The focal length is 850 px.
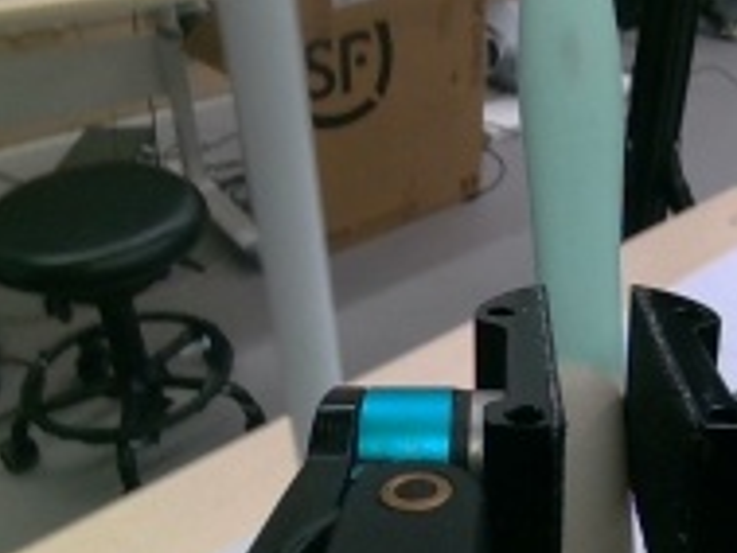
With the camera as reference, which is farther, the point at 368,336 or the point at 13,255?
the point at 368,336

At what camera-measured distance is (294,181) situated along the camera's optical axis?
9.29 inches

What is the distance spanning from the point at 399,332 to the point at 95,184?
2.143 ft

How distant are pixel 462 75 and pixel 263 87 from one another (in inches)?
72.03

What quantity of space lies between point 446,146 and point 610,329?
1.994m

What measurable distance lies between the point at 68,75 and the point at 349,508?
2044 millimetres

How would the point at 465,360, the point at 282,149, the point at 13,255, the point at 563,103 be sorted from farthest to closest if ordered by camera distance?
the point at 13,255
the point at 465,360
the point at 282,149
the point at 563,103

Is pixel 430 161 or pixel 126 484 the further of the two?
pixel 430 161

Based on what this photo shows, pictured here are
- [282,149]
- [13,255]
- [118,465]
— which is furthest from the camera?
[118,465]

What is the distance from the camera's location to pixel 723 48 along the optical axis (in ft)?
10.509

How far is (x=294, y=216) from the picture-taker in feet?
0.786

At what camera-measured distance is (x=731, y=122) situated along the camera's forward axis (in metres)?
2.614

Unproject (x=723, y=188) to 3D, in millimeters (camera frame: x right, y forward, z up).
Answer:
(986, 2244, 247)

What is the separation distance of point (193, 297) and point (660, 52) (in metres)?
1.070

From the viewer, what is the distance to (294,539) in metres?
0.070

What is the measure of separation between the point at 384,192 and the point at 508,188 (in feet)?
1.371

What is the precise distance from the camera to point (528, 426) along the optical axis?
2.84 inches

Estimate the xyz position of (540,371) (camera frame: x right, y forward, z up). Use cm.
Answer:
(1.7, 8.1, -0.9)

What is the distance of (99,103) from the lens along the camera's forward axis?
79.52 inches

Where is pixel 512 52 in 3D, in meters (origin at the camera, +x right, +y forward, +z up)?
(0.455, 2.628, 0.696)

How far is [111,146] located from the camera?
2.492 metres

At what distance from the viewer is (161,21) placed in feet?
6.416

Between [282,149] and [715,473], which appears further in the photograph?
[282,149]
